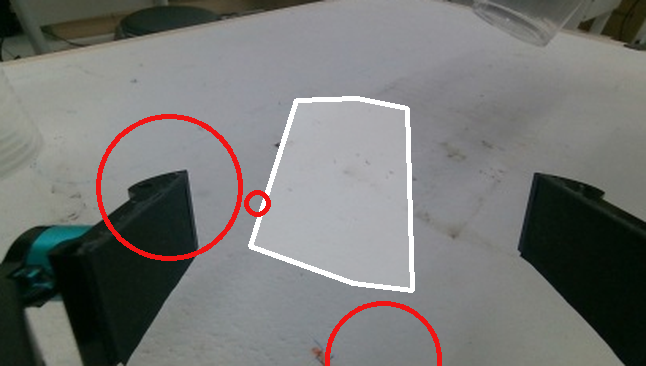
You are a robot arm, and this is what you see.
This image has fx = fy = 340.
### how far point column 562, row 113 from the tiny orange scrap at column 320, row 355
About 0.287 metres.

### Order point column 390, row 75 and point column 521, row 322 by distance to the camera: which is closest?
Point column 521, row 322.

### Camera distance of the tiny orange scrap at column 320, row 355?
About 0.126 metres.

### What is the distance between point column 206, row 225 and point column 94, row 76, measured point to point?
About 0.210 metres.

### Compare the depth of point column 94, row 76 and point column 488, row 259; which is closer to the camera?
Point column 488, row 259.

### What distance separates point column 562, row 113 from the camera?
About 0.287 metres.

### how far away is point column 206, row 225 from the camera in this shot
About 0.170 metres.

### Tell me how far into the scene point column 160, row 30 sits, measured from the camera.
About 1.013 metres.

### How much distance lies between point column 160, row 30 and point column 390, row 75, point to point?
About 0.944 metres.

